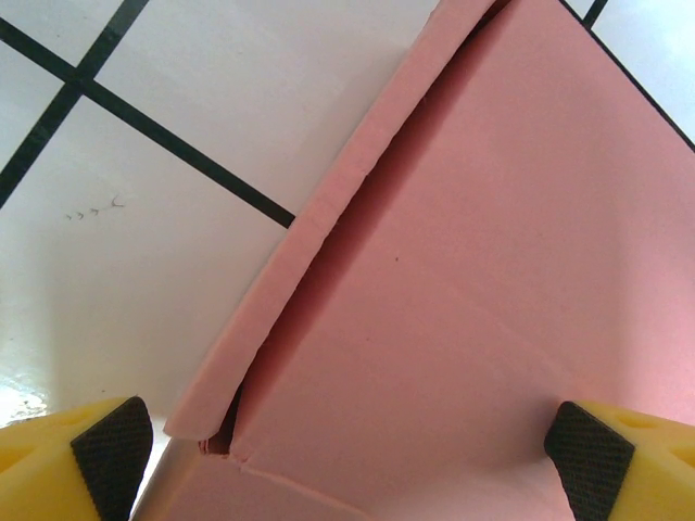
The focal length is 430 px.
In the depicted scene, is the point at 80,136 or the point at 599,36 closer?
the point at 80,136

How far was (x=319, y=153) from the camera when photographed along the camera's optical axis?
11.1cm

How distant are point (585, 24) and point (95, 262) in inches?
6.09

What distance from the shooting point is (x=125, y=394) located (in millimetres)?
103

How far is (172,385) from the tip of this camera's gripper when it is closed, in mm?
46

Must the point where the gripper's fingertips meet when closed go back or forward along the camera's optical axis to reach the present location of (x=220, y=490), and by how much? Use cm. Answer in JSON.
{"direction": "back", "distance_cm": 2.1}

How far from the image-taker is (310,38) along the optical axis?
108 mm

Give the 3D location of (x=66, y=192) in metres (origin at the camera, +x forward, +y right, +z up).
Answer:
(0.095, -0.063, 0.016)

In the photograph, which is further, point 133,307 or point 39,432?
point 133,307

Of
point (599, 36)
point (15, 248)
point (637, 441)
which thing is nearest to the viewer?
point (637, 441)

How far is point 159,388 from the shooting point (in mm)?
106

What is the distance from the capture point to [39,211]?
94 mm

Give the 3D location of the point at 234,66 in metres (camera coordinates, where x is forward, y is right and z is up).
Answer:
(0.103, -0.027, 0.047)

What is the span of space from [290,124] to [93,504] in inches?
3.55

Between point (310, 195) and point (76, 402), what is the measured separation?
0.075m

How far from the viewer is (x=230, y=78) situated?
103mm

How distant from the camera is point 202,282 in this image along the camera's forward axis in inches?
4.18

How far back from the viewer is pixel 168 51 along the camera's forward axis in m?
0.099

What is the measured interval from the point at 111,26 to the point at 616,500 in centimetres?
13.8

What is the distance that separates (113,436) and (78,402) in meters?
0.027

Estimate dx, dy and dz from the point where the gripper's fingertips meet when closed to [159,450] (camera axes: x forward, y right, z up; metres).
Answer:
(0.013, -0.048, -0.013)

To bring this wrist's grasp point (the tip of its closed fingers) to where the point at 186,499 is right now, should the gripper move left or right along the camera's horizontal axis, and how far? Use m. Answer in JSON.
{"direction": "left", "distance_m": 0.028}

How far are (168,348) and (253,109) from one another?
63 mm

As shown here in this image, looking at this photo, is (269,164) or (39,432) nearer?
(39,432)

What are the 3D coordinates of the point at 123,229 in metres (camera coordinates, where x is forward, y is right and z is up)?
(0.100, -0.052, 0.008)

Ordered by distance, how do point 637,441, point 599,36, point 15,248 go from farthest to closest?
point 599,36
point 15,248
point 637,441

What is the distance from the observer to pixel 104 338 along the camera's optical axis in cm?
10.1
